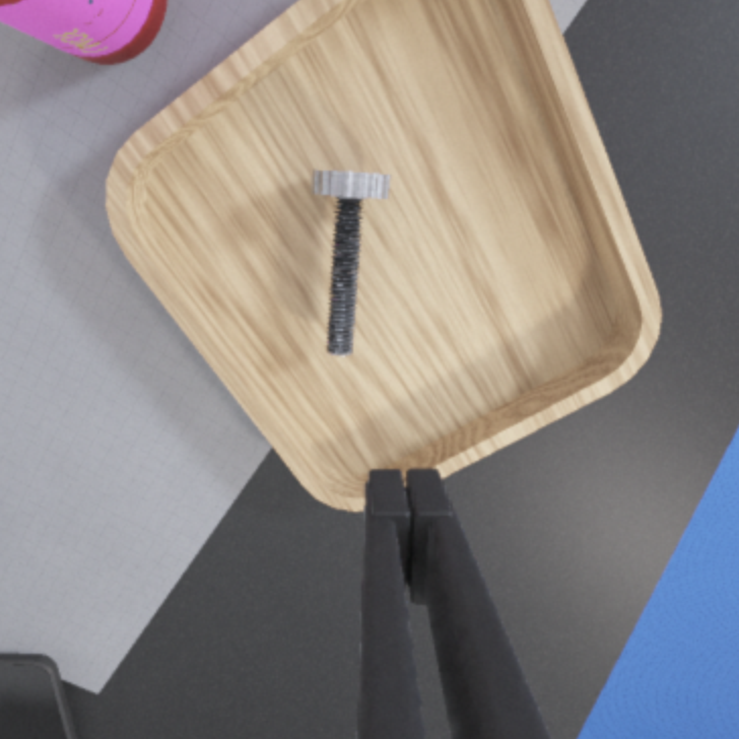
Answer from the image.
depth from camera for the phone at pixel (15,729)
Use m.
Roughly 0.297 m.
What is the depth value of the bolt at pixel (346,248)? Use m.
Roughly 0.197 m.
If I'm looking through this camera, how far away is the tray at pixel (461,234)? Use m.
Roughly 0.218 m.
Can you tell me whether the spot at (19,439) or the spot at (315,39) is closer to the camera?
The spot at (315,39).
Can you tell me which is farther away, the spot at (327,208) or the spot at (250,53)?
The spot at (327,208).
Depth of the spot at (648,214) from the viewer? Use m.
Roughly 0.224 m.
The spot at (514,453) and the spot at (96,250): which is further from the camera?
The spot at (514,453).
